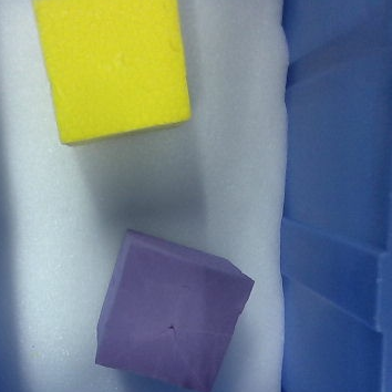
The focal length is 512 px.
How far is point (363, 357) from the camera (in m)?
0.208
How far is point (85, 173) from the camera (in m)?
0.288
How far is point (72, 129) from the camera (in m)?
0.222
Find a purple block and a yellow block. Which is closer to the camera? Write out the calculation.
Purple block: pixel (171, 325), depth: about 24.0 cm
Yellow block: pixel (114, 62), depth: about 21.7 cm
Comparison: 21.7 < 24.0
Closer: yellow block
